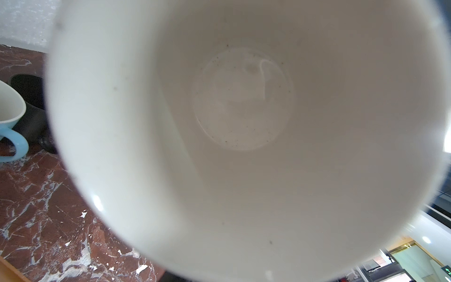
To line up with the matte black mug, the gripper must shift left.
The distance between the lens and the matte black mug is 27.9 centimetres.
